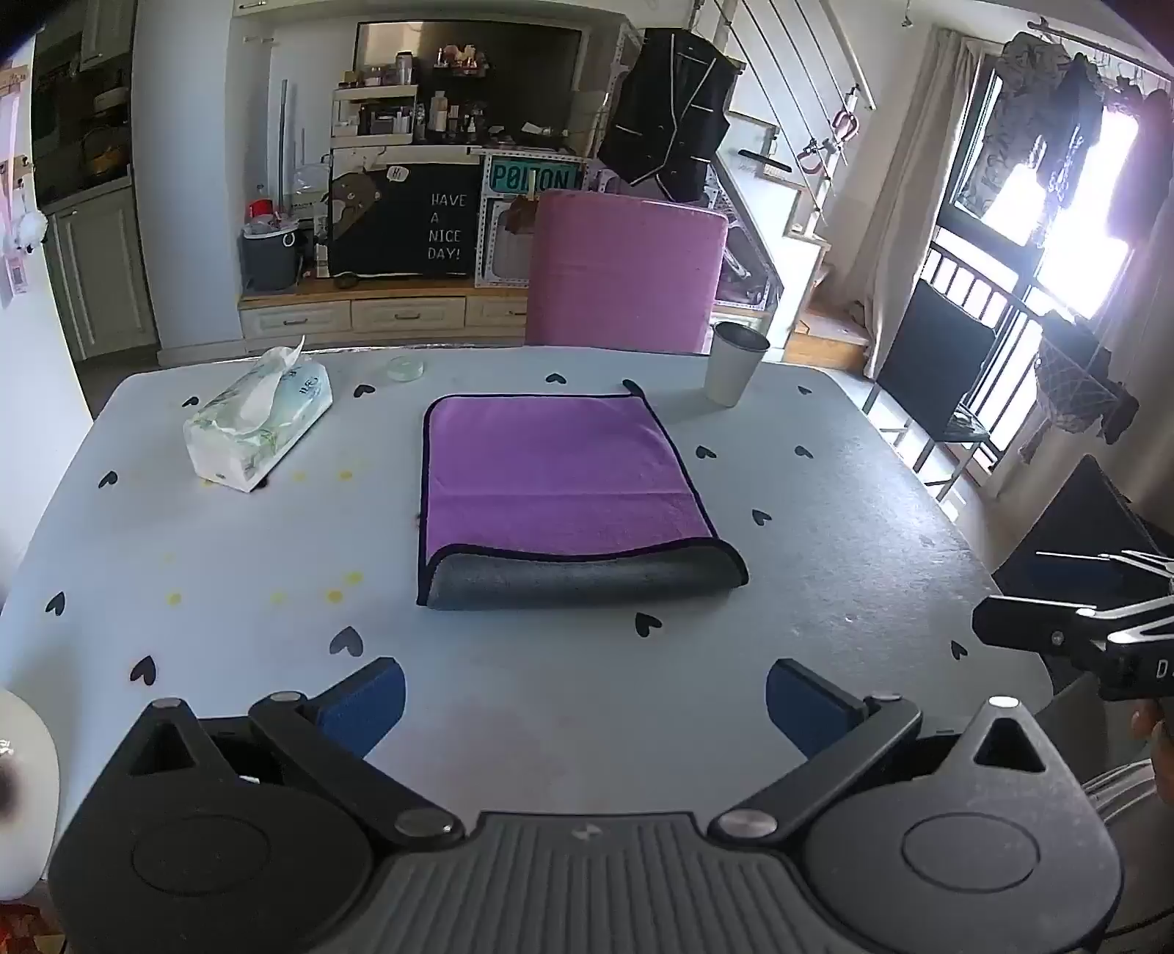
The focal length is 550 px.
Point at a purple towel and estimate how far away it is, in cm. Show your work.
Location: (572, 492)
Endpoints: (423, 500), (698, 498)
Apparent span = sqrt((698 - 423)**2 + (500 - 498)**2) = 275 px
Physical span ~ 29.3 cm
Distance from the camera = focal length * physical span / apparent span = 550 * 29.3 / 275 = 58.6 cm
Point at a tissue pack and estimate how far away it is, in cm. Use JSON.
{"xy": [246, 428], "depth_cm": 46.9}
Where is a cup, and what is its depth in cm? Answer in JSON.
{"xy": [735, 352], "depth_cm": 68.0}
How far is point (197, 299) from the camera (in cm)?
170.2
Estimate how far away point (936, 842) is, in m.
0.050
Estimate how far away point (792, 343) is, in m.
2.575
